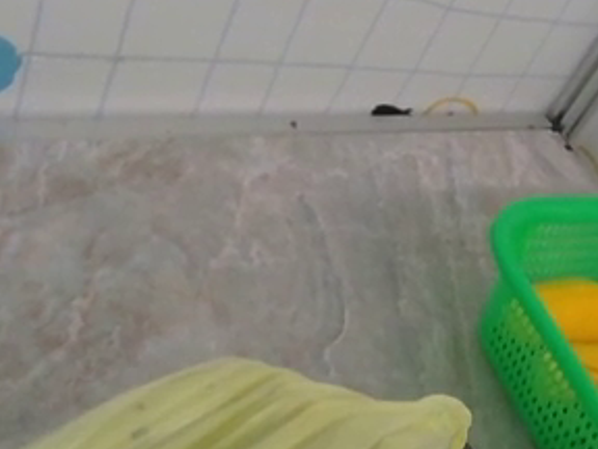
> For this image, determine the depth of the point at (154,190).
Approx. 59.4 cm
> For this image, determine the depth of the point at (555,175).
Approx. 79.6 cm
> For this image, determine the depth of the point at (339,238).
Approx. 62.3 cm
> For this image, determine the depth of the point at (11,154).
Approx. 57.3 cm
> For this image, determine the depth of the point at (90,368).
Approx. 48.1 cm
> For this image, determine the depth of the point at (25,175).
Approx. 56.4 cm
